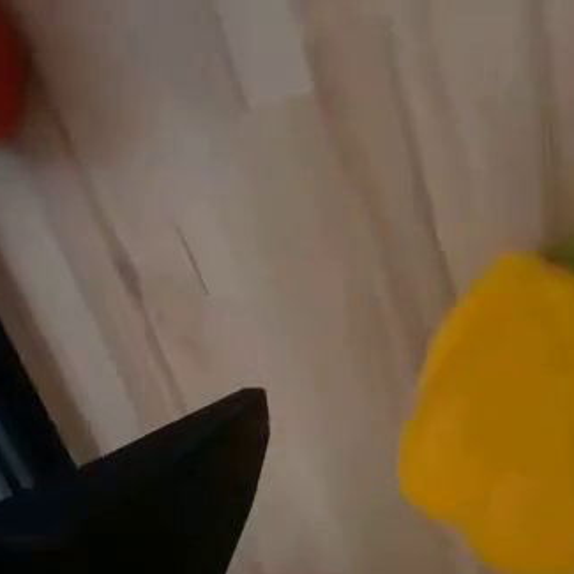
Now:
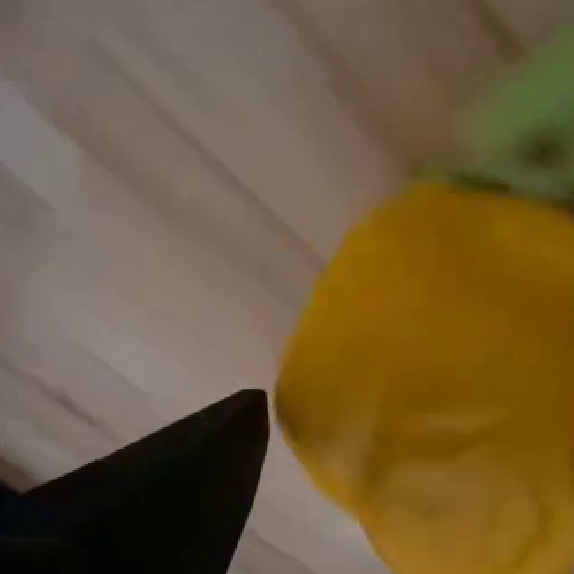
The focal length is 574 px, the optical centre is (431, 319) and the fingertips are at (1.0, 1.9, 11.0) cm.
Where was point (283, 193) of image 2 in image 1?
[451, 200]
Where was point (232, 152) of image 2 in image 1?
[431, 150]
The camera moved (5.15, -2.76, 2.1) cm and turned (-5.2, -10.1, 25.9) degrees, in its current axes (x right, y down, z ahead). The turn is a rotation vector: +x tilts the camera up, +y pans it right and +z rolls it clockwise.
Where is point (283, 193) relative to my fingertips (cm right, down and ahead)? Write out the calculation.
Same point in image 1: (451, 200)
Lens distortion: small
Corrected for the turn = (451, 200) rotated by (5.2, 10.1, -25.9) degrees = (484, 124)
Parallax in x = 484 - 283 = 201 px
Pixels from centre = 484 - 431 = 53 px
Depth = (focal length * move right - pixels from centre * move ahead) / parallax = (574 * 5.15 - 53 * 2.1) / 201 = (2956.1 - 111.3) / 201 = 2844.8 / 201 = 14.2 cm
Right of the camera = (x - centre x) * depth / focal length = (283 - 431) * 14.2 / 574 = -3.7 cm
Down from the camera = (y - centre y) * depth / focal length = (193 - 319) * 14.2 / 574 = -3.1 cm
From the fingertips = (right, down, depth) - fingertips = (-3.7, -3.1, 14.2) - (1.0, 1.9, 11.0) = (-4.7, -5.0, 3.2) cm
Between the fingers? no
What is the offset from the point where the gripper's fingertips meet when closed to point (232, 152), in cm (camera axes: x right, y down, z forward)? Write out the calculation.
Same point in image 1: (431, 150)
Lens distortion: small
Corrected for the turn = (431, 150) rotated by (5.2, 10.1, -25.9) degrees = (442, 87)
Parallax in x = 442 - 232 = 210 px
Pixels from centre = 442 - 431 = 11 px
Depth = (focal length * move right - pixels from centre * move ahead) / parallax = (574 * 5.15 - 11 * 2.1) / 210 = (2956.1 - 23.1) / 210 = 2933 / 210 = 14.0 cm
Right of the camera = (x - centre x) * depth / focal length = (232 - 431) * 14.0 / 574 = -4.9 cm
Down from the camera = (y - centre y) * depth / focal length = (152 - 319) * 14.0 / 574 = -4.1 cm
From the fingertips = (right, down, depth) - fingertips = (-4.9, -4.1, 14.0) - (1.0, 1.9, 11.0) = (-5.9, -6.0, 3.0) cm
Between the fingers? no
